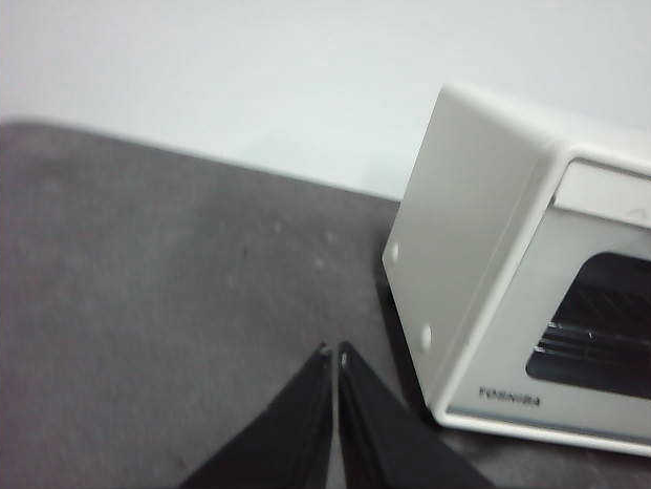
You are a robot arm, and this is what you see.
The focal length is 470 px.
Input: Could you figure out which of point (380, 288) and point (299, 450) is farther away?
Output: Point (380, 288)
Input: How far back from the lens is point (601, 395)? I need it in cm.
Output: 28.8 centimeters
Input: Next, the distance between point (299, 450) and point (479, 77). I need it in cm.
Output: 68.2 centimeters
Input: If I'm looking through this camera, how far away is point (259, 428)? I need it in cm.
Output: 8.1 centimeters
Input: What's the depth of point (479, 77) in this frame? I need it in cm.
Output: 66.3 centimeters
